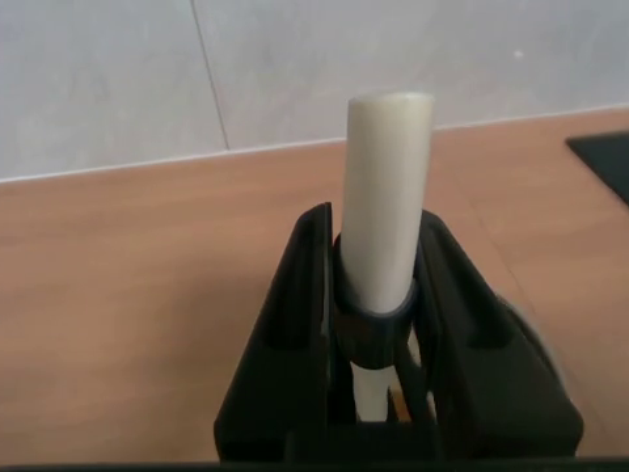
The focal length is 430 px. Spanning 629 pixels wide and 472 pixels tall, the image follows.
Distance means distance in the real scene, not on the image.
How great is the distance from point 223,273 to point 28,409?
209 mm

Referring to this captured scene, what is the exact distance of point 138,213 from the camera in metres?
0.549

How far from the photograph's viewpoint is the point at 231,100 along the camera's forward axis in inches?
24.25

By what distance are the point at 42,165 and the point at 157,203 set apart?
0.720 ft

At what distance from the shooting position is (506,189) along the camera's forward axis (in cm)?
50.7

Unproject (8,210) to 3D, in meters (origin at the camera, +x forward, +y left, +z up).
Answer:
(0.558, 0.391, 0.032)

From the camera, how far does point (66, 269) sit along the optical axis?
0.484 metres

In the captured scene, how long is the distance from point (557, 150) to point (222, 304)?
0.502 metres

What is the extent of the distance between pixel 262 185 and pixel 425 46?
0.305m

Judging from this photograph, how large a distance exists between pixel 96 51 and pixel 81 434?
446 mm

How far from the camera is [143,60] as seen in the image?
1.842ft

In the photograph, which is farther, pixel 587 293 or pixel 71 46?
pixel 71 46

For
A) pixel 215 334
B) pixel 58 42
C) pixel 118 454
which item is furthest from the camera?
pixel 58 42

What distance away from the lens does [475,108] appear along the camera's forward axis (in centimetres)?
68.3

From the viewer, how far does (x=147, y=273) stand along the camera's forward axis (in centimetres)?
47.8

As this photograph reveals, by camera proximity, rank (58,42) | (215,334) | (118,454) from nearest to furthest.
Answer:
(118,454) < (215,334) < (58,42)

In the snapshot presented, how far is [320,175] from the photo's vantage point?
0.593 metres

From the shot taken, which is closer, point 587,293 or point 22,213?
point 587,293

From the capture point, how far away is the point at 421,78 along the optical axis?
62.7cm

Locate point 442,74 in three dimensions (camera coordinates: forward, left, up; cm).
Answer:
(63.2, -19.4, 24.4)

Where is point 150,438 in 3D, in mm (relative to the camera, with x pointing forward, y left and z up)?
(350, 135, -167)

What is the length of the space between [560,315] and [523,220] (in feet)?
0.411
